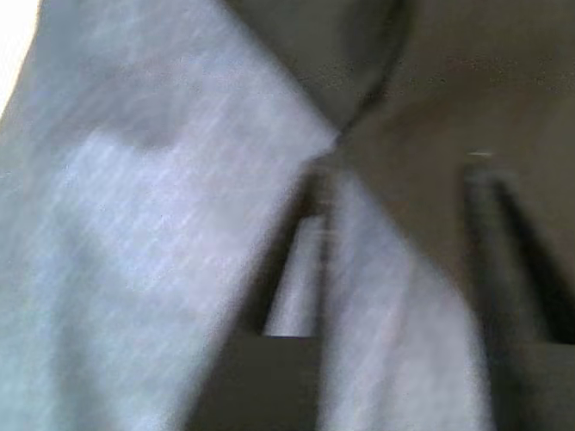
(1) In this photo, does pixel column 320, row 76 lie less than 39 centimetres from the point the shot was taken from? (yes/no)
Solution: Yes.
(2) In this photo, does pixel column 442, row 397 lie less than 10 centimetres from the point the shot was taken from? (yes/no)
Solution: No.
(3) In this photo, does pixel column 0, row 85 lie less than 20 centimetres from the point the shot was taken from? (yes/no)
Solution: No.
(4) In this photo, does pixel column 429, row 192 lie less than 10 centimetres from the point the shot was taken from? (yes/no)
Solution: No.
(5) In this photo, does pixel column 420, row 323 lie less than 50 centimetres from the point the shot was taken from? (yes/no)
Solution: Yes.
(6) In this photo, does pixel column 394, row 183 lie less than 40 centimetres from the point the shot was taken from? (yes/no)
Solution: Yes.
